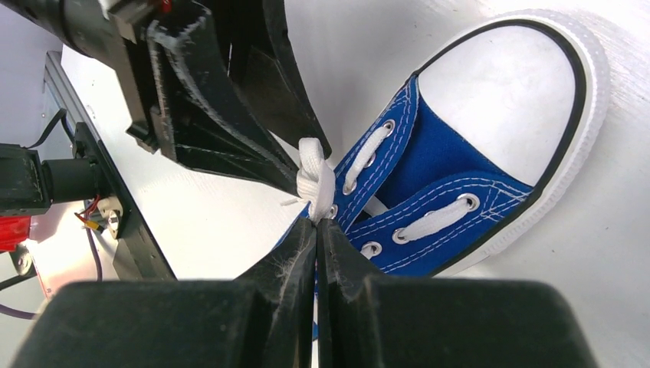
Question: What depth would a depth sensor at the camera report for the spot at pixel (366, 29)?
1. 41.5 centimeters 2. 20.5 centimeters
Answer: 2

Question: distance the spot at pixel (37, 129) and the spot at pixel (313, 64)
1. 332.0 centimeters 2. 73.5 centimeters 3. 156.2 centimeters 4. 34.6 centimeters
Answer: 2

Question: Please compute the straight-line distance between the spot at pixel (642, 159) and the spot at pixel (556, 226).
1. 4.2 centimeters 2. 3.0 centimeters 3. 8.6 centimeters 4. 6.0 centimeters
Answer: 1

Question: Please compute the straight-line distance between the spot at pixel (258, 251) and the spot at pixel (37, 60).
1. 61.6 centimeters 2. 102.9 centimeters
Answer: 1

